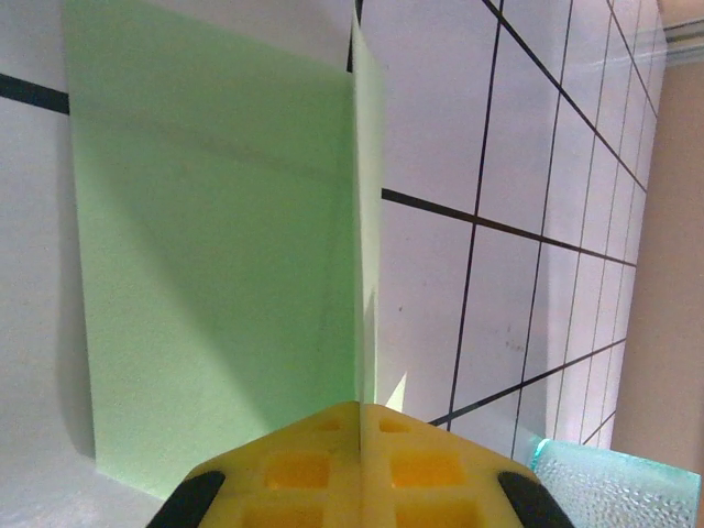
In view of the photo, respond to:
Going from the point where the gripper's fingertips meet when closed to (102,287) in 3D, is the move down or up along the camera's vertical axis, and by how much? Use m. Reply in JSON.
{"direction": "up", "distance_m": 0.030}

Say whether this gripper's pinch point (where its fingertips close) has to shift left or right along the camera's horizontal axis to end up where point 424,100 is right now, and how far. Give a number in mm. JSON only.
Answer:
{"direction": "right", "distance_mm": 28}

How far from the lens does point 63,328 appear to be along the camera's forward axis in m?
0.087

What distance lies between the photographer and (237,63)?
10.9 cm

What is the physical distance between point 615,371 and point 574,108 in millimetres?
388

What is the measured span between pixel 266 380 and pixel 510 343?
19.0 cm

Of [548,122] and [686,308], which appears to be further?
[686,308]

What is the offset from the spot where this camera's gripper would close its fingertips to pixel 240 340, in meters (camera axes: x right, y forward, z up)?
(-0.032, 0.026, 0.014)

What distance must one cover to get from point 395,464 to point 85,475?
0.070 metres

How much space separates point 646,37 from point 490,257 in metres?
0.422

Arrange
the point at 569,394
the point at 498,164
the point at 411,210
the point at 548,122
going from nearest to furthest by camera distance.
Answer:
1. the point at 411,210
2. the point at 498,164
3. the point at 548,122
4. the point at 569,394

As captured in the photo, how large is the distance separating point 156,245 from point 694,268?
72.2 centimetres

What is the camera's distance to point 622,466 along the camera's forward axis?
0.983 ft

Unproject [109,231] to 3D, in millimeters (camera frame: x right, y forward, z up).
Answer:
(-51, 92, 7)

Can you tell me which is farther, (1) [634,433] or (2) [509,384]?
(1) [634,433]

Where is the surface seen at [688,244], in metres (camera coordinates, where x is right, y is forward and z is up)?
(0.473, 0.603, 0.031)

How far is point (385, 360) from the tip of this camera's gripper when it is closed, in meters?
0.079

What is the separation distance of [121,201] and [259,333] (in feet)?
0.168

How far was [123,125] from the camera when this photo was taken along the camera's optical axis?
9.1 centimetres

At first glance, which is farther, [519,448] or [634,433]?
[634,433]

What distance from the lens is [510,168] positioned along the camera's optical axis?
24.1 centimetres

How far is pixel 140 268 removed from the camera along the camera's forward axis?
9.7cm

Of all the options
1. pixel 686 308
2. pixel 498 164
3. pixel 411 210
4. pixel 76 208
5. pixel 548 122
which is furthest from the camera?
pixel 686 308

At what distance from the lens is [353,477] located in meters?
0.062

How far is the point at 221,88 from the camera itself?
10.7cm

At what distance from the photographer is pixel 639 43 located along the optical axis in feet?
1.478

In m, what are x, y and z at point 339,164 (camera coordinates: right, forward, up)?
(-0.003, 0.141, 0.033)
